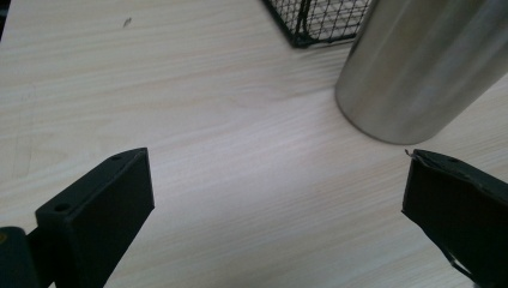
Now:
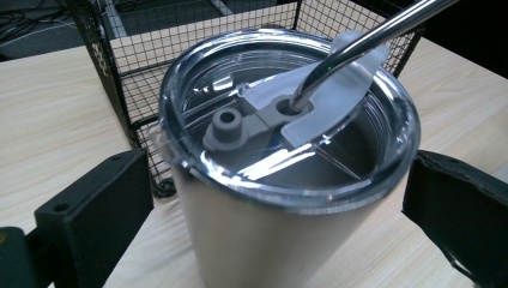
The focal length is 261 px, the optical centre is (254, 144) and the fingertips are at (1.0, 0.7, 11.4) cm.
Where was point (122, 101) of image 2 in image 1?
out of view
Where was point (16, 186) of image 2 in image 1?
[170, 20]
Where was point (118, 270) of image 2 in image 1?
[261, 90]
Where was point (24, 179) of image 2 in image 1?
[176, 17]
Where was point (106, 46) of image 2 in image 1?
out of view
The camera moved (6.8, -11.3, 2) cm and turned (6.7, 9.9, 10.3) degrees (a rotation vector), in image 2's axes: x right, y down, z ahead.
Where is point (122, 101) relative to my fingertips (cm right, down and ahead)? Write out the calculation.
Match in image 1: out of view, so can't triangulate
Depth by eye ≈ 14.9 cm
Right of the camera = (x - centre x) · depth / focal length = (122 - 254) · 14.9 / 261 = -7.5 cm
Down from the camera = (y - centre y) · depth / focal length = (101 - 144) · 14.9 / 261 = -2.5 cm
From the fingertips = (right, down, depth) - fingertips = (-7.5, -2.5, 14.9) - (1.0, 0.7, 11.4) = (-8.5, -3.2, 3.5) cm
Between the fingers? no
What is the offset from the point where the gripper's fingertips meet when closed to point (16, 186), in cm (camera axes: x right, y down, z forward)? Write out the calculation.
Match in image 1: (170, 20)
Lens distortion: small
Corrected for the turn = (170, 20) rotated by (-6.7, -9.9, -10.3) degrees = (103, 69)
Shift in y = 69 - 186 = -117 px
Pixels from centre = 69 - 144 = -75 px
Depth = (focal length · move down - pixels from centre · move ahead) / shift = (261 · (-11.3) - (-75) · 2) / (-117) = (-2949.3 - (-150)) / (-117) = -2799.3 / (-117) = 23.9 cm
Right of the camera ≈ -22.0 cm
Down from the camera ≈ 3.9 cm
From the fingertips = (right, down, depth) - fingertips = (-22.0, 3.9, 23.9) - (1.0, 0.7, 11.4) = (-23.0, 3.2, 12.5) cm
Between the fingers? no
